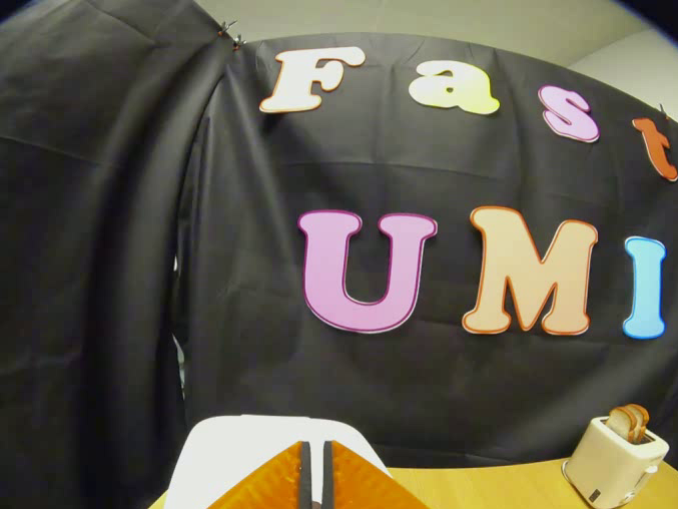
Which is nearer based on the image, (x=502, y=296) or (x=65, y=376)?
(x=65, y=376)

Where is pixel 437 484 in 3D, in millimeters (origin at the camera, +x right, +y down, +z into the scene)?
(198, 475, 431)

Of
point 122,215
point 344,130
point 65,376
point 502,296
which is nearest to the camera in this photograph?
point 65,376

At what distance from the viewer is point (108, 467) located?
398mm

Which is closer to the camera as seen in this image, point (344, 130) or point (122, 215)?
point (122, 215)

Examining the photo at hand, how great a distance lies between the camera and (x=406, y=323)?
699mm

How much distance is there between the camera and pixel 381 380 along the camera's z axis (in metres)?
0.69

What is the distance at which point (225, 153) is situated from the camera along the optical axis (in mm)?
801

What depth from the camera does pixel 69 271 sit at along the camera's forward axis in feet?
1.32

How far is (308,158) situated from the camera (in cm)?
78.8

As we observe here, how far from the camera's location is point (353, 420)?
68.4 centimetres

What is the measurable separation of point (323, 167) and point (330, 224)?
170 mm

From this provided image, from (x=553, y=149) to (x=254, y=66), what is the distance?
0.94 metres

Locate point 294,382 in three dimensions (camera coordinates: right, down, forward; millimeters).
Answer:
(-107, 353, 721)

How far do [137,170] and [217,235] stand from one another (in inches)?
10.89

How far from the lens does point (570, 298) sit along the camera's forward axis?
63.2 centimetres

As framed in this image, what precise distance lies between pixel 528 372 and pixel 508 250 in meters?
0.33

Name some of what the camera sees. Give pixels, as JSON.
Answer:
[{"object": "white rice cooker", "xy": [225, 457]}, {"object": "cream toaster", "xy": [616, 472]}]
